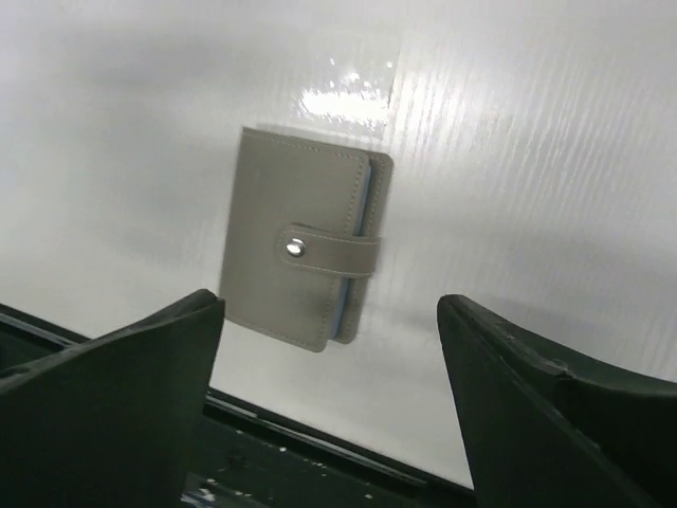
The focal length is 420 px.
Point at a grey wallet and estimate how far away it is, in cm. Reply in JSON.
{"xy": [309, 198], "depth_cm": 20.7}
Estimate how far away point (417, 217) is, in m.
0.207
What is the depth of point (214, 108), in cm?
23.0
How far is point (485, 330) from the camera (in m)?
0.107
